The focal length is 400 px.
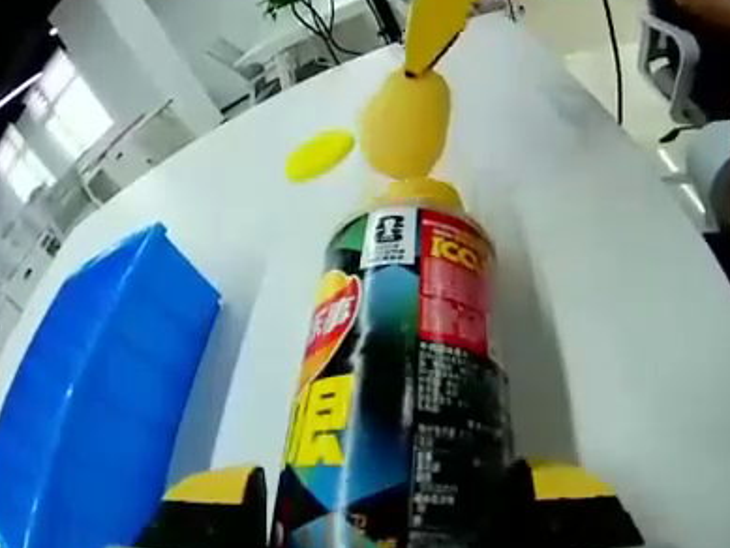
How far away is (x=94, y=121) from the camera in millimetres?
3763

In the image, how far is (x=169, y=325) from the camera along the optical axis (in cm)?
22.0

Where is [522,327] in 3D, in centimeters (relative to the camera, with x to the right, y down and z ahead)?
(6.7, 2.3, 15.9)

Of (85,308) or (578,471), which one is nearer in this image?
(578,471)

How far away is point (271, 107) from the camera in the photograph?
0.580 meters

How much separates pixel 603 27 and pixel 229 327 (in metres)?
3.024

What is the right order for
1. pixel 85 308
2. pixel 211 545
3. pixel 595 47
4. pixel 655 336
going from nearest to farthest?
pixel 211 545
pixel 655 336
pixel 85 308
pixel 595 47

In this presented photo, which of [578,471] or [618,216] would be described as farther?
[618,216]

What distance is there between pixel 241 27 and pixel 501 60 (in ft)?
14.274

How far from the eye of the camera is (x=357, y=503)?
0.071 meters

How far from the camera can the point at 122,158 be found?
8.324 ft

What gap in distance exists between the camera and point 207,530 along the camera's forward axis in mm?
65

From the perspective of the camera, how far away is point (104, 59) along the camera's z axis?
3.035 meters

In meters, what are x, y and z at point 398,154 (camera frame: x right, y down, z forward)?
(0.014, -0.052, 0.166)

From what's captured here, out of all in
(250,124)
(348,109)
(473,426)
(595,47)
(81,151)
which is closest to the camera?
(473,426)

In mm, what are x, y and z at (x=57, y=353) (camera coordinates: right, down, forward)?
(-266, 67, 258)

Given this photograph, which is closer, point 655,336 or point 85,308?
point 655,336

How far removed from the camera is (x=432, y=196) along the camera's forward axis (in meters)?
0.141

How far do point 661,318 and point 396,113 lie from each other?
14.4 cm

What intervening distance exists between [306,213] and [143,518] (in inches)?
9.41

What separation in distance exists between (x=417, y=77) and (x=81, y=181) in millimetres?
2841

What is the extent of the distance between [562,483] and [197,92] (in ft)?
14.678

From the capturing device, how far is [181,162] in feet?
2.104
